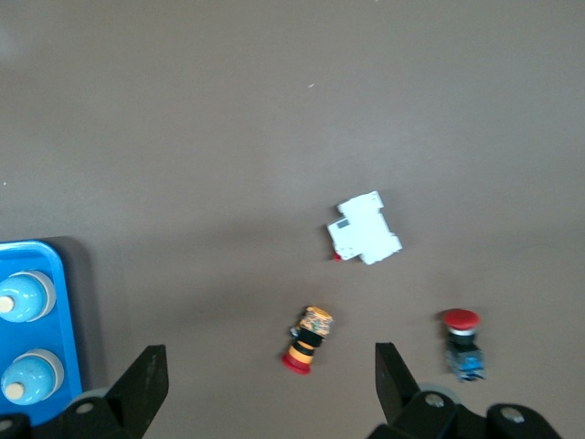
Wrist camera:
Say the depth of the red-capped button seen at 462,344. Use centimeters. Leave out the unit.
41.3

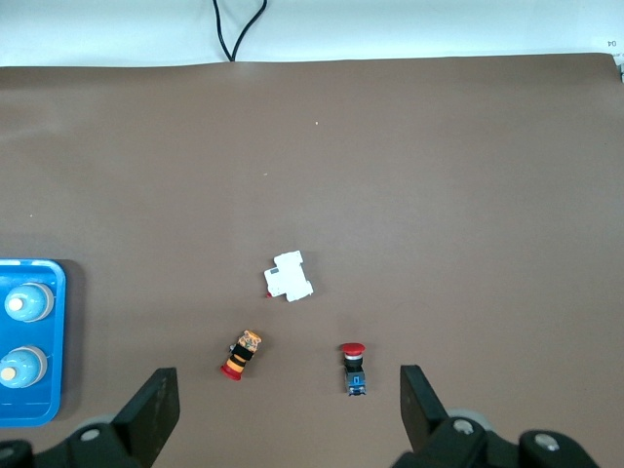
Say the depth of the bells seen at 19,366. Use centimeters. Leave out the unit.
58.9

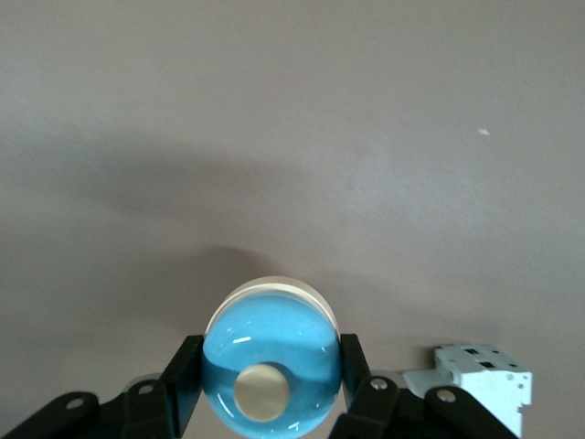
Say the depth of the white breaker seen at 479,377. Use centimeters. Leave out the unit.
20.7

